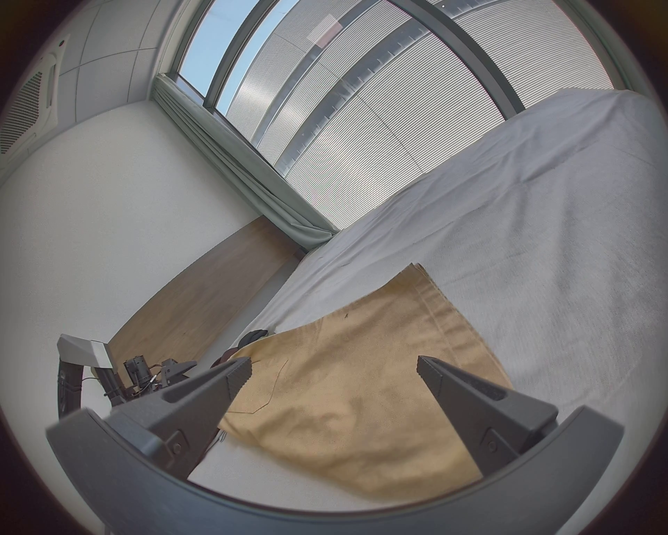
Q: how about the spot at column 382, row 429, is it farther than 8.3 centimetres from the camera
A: yes
